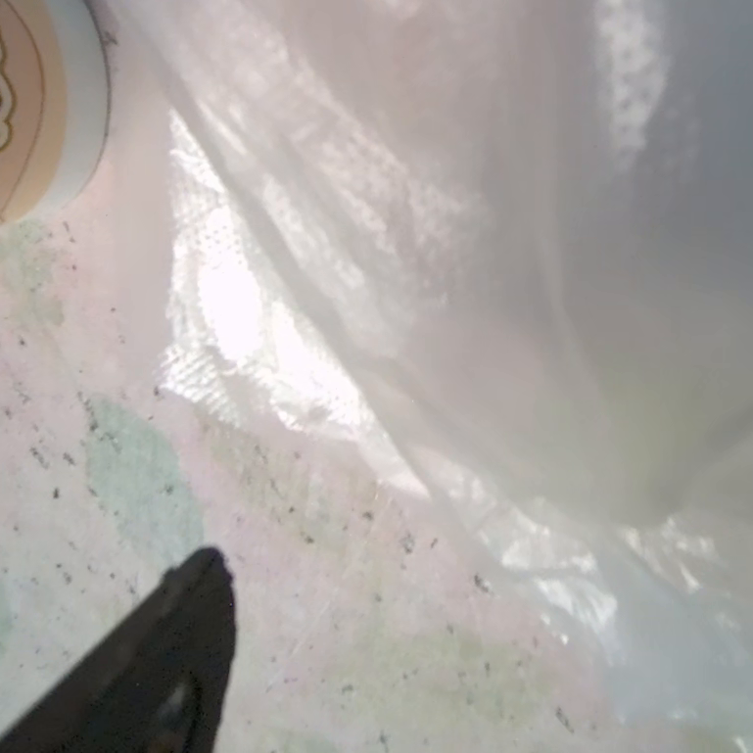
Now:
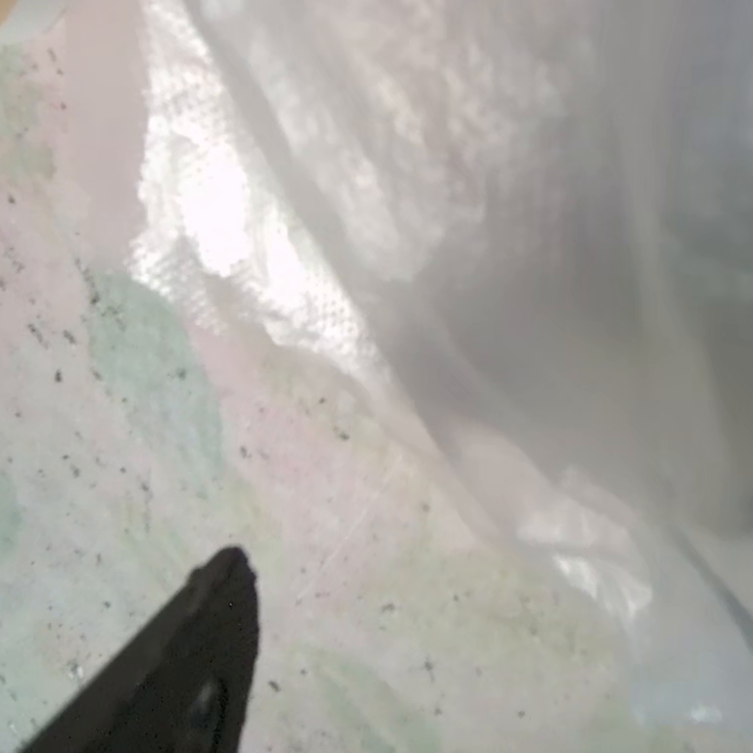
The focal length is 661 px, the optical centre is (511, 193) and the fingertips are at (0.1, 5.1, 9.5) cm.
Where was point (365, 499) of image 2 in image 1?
[328, 594]
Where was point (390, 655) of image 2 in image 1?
[349, 731]
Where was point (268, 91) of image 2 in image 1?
[277, 221]
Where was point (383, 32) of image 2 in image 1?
[362, 176]
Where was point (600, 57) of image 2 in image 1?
[515, 184]
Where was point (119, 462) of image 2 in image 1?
[109, 569]
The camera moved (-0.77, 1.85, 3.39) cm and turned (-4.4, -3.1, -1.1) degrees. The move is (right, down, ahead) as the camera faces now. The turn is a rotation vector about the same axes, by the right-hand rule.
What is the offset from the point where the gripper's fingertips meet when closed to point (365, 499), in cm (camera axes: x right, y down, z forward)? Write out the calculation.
Match in image 1: (328, 594)
Lens distortion: small, but non-square pixels can throw off triangulation
Estimated depth ~ 12.6 cm
Right of the camera ~ -2.8 cm
Down from the camera ~ 5.4 cm
Offset = (right, down, depth) - fingertips = (-2.8, 5.4, 12.6) - (0.1, 5.1, 9.5) = (-2.9, 0.3, 3.1) cm
Would closing now pinch that exact spot? no
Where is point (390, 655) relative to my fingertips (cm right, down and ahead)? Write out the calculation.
Match in image 1: (349, 731)
Lens distortion: small, but non-square pixels can throw off triangulation
Estimated depth ~ 13.3 cm
Right of the camera ~ -2.5 cm
Down from the camera ~ 8.7 cm
Offset = (right, down, depth) - fingertips = (-2.5, 8.7, 13.3) - (0.1, 5.1, 9.5) = (-2.6, 3.6, 3.8) cm
Would closing now pinch that exact spot? no
